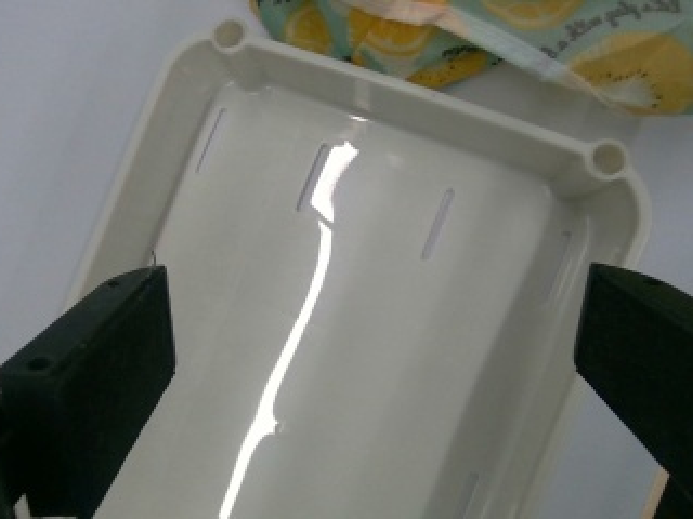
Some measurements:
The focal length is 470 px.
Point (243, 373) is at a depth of 22.3 centimetres.
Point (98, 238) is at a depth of 19.8 centimetres.
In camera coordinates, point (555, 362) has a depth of 20.7 centimetres.
